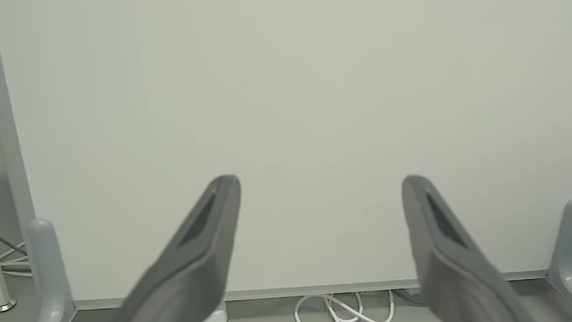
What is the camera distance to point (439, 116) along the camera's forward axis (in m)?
0.698

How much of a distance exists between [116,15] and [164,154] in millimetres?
218

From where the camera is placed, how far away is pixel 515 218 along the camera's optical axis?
78.1 cm

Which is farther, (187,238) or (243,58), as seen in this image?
(243,58)

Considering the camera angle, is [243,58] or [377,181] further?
[377,181]

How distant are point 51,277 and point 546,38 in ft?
3.042

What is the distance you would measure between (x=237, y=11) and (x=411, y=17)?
0.862 feet

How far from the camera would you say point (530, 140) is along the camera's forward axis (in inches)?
28.34

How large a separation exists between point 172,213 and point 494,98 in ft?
1.906

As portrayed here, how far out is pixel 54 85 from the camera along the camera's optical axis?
66.6 centimetres

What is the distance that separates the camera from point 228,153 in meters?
0.712

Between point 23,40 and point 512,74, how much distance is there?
0.751 metres

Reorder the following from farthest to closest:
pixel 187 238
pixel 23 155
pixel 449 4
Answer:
pixel 23 155, pixel 449 4, pixel 187 238

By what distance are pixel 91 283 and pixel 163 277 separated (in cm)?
81.6

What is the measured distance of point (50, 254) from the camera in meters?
0.765

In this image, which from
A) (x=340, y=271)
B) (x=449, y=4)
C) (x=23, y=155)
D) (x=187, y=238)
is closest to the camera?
(x=187, y=238)

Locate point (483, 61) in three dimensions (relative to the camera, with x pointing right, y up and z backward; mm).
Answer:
(323, 163, -664)

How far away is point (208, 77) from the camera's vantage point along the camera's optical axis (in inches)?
26.20

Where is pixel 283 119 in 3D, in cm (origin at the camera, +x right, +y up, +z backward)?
(-0.1, 6.6, -69.3)

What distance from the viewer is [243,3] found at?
626 millimetres

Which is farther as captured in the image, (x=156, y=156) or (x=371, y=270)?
(x=371, y=270)

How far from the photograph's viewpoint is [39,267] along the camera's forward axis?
0.766 m

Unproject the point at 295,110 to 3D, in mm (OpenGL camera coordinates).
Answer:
(17, 81, -687)
